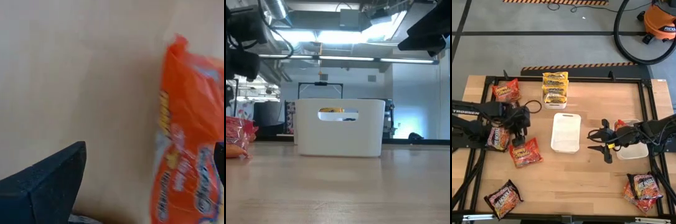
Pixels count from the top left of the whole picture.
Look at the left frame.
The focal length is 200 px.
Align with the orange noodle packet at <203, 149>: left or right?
Right
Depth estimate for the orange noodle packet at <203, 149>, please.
123 millimetres
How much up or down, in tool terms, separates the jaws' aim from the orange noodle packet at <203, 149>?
Down: 7 millimetres
